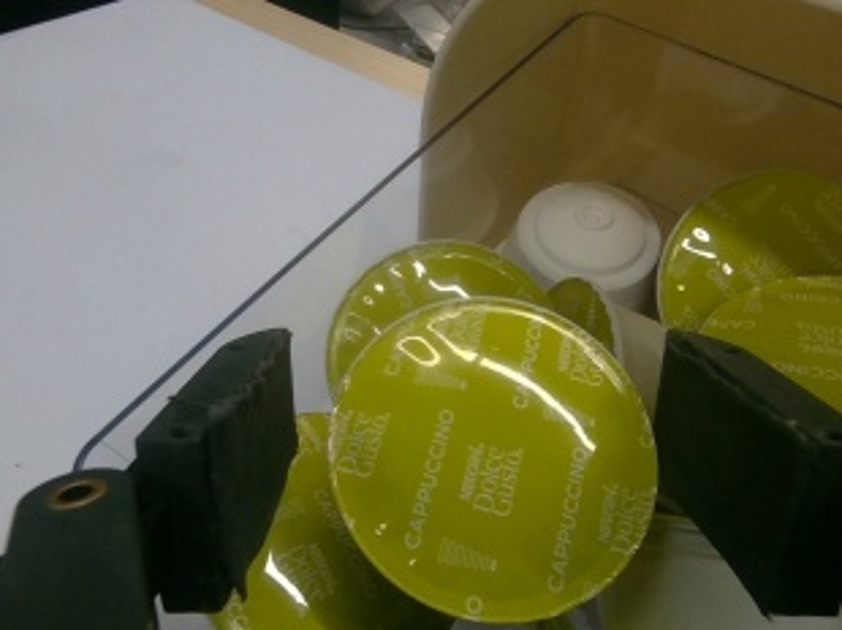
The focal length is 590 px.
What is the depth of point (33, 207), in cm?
34.2
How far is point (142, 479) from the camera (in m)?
0.065
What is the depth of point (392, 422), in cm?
7.9
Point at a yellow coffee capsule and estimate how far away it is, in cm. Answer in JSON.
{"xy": [495, 454], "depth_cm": 7.7}
